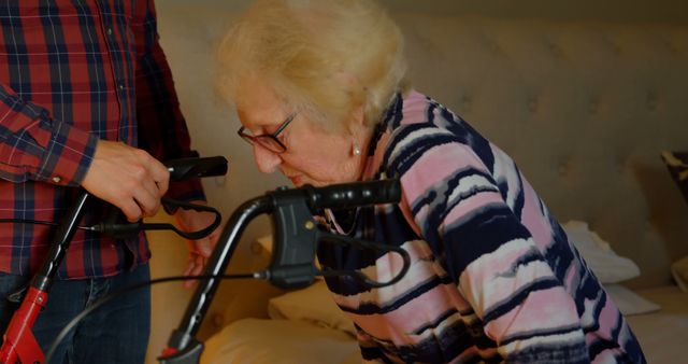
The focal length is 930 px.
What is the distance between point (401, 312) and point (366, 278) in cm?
26

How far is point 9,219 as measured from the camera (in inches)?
52.2

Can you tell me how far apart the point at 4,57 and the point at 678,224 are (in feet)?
7.32

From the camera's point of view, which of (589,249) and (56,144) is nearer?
(56,144)

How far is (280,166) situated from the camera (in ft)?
4.41

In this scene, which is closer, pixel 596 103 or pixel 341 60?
pixel 341 60

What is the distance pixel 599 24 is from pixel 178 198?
1.69 m

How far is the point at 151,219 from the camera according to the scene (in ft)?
7.13

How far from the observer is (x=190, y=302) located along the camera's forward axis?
36.8 inches

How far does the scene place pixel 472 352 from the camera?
4.25 ft

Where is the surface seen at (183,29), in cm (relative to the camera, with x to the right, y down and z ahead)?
(-38, -36, 221)

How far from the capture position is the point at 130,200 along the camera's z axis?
1287mm

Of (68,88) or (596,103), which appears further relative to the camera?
(596,103)

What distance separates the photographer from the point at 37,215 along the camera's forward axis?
1399 mm

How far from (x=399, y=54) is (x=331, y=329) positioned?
1060 millimetres

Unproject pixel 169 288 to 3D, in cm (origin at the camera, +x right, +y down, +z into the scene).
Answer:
(-41, 25, 221)

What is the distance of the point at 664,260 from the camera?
292 cm

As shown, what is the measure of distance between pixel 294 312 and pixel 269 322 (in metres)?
0.07

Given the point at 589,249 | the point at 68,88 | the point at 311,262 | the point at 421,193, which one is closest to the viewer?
the point at 311,262

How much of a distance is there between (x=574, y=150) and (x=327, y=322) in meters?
1.00

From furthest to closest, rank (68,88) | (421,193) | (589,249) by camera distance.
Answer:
(589,249) > (68,88) > (421,193)

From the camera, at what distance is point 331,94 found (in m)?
1.21

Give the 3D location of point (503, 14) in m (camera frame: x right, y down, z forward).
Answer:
(0.50, -0.52, 2.92)
